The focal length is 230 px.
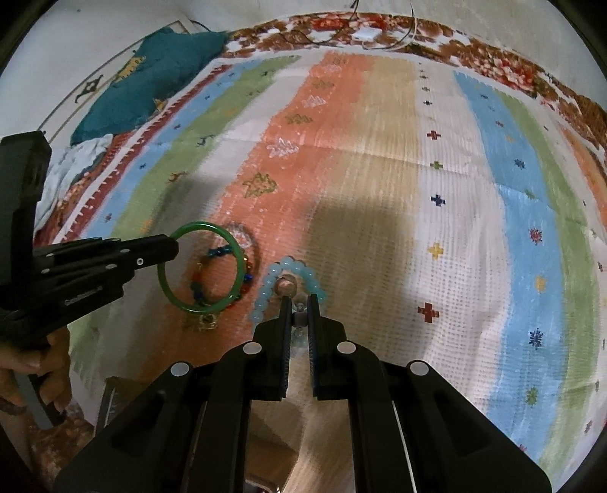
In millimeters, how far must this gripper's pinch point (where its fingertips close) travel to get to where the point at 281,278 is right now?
73

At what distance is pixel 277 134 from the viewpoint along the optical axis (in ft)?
0.968

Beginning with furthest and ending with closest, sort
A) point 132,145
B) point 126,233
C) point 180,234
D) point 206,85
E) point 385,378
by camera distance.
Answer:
point 206,85
point 132,145
point 126,233
point 180,234
point 385,378

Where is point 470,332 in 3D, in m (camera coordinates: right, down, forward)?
(0.137, 0.069, 0.144)

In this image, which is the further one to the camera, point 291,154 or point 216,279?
point 291,154

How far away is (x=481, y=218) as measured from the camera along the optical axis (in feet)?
0.616

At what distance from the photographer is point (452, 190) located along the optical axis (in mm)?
210

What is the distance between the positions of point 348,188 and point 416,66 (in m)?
0.440

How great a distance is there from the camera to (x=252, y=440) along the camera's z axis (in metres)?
0.137

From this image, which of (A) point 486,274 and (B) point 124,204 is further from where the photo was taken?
(B) point 124,204

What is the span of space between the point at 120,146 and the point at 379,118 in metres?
0.592

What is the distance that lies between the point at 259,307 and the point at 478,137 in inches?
14.51

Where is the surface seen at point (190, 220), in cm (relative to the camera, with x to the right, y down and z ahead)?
(-13.0, -3.2, 24.7)

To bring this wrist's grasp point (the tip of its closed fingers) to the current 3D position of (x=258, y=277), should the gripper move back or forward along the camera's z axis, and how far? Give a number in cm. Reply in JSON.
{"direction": "forward", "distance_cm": 7.4}

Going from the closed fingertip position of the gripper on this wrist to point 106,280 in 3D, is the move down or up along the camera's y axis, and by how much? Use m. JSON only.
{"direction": "up", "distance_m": 0.020}

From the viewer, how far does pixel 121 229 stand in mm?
268

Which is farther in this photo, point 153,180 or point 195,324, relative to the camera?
point 153,180

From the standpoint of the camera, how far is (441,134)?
252mm

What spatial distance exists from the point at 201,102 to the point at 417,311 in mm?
554

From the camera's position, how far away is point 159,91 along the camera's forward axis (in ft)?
1.455

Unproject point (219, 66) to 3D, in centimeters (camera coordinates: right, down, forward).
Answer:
(-26.3, -57.8, 53.6)

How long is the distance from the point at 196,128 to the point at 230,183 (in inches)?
7.73

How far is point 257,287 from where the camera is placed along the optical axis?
19.9cm

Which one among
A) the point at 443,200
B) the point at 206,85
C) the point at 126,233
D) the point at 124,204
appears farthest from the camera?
the point at 206,85

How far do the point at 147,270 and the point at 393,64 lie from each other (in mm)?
603

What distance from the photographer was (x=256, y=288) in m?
0.199

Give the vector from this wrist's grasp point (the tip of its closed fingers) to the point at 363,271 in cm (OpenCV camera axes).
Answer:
(5.0, -1.7, 6.1)
